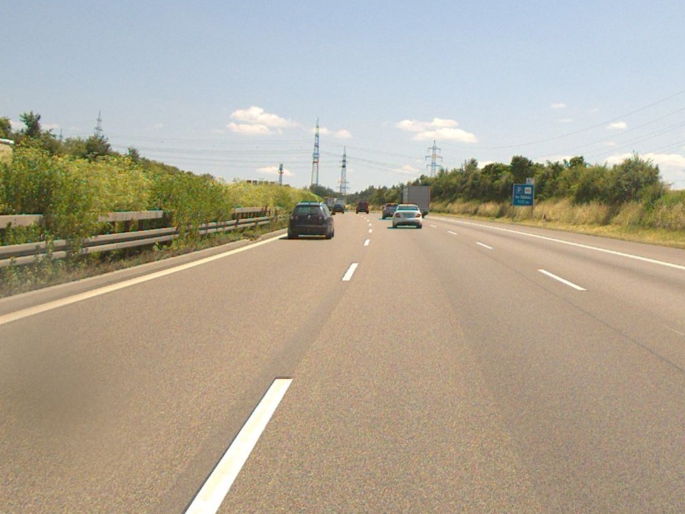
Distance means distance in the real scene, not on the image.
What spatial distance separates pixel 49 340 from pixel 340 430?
5538 millimetres

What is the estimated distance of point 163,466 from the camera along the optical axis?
253 inches

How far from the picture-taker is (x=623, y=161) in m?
72.1

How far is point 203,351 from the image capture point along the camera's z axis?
11206 millimetres

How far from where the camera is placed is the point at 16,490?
5.86 metres

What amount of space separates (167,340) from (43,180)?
7913 millimetres

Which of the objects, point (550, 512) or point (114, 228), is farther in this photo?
point (114, 228)

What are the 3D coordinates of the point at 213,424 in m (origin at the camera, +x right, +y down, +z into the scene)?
(-0.87, 1.08, 7.54)

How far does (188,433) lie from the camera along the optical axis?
729 centimetres

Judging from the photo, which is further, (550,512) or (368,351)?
(368,351)

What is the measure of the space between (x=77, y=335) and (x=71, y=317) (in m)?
1.81

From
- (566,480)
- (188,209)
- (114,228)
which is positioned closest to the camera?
(566,480)

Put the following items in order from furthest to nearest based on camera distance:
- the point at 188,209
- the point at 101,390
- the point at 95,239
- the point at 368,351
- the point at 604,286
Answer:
1. the point at 188,209
2. the point at 95,239
3. the point at 604,286
4. the point at 368,351
5. the point at 101,390

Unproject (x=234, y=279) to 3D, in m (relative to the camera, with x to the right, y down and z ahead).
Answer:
(-2.06, 0.40, 21.03)

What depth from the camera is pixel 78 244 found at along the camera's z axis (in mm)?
19721

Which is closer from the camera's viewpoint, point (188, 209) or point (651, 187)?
point (188, 209)

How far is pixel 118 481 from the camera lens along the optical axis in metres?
6.05

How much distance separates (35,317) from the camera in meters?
14.1

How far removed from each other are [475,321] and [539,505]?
849 centimetres

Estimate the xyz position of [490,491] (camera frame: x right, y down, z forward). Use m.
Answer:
(0.79, 1.19, 5.75)

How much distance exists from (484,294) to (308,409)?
10291 millimetres

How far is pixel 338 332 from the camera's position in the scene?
1262cm

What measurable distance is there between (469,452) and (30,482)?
2.52 meters
